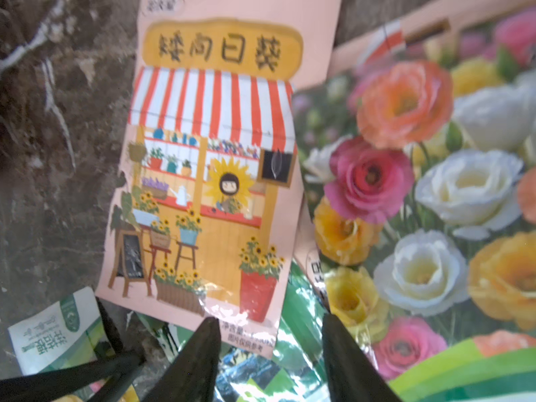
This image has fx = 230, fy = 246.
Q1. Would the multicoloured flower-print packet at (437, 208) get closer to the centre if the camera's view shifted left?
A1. no

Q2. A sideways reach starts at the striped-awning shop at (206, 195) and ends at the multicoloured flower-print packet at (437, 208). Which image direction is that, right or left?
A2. right

